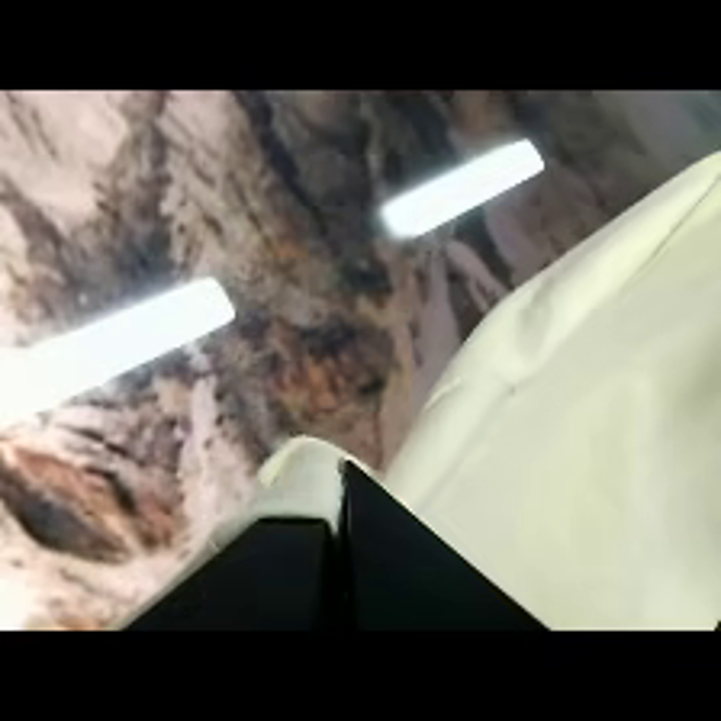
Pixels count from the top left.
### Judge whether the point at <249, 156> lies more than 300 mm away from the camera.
Yes

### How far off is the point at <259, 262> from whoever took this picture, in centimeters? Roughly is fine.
54 cm

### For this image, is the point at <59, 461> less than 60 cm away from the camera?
Yes

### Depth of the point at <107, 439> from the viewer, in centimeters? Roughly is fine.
44 cm

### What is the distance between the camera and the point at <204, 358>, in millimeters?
492 mm

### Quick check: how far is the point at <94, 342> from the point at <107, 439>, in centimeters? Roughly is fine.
6 cm

